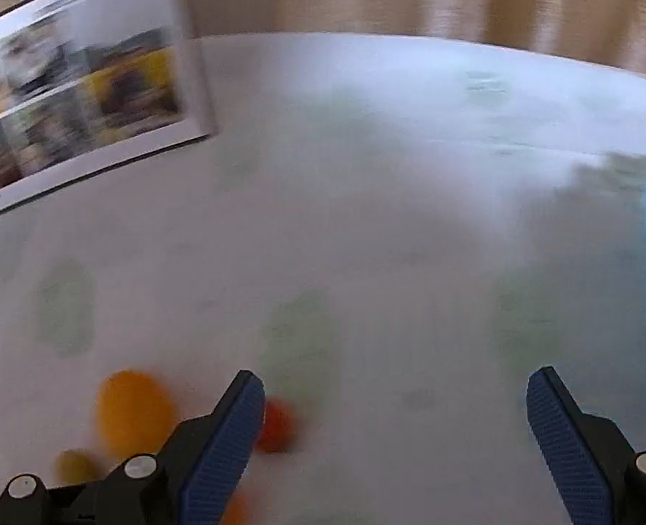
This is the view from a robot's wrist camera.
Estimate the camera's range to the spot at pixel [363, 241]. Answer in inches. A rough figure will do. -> 10 in.
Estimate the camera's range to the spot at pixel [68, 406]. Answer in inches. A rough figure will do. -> 8 in.
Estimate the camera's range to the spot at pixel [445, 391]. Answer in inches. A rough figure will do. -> 8 in.
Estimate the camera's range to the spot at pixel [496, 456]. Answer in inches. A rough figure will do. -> 7 in.
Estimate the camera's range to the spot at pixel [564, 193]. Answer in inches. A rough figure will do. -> 11 in.
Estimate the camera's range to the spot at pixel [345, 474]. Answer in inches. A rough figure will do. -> 8 in.
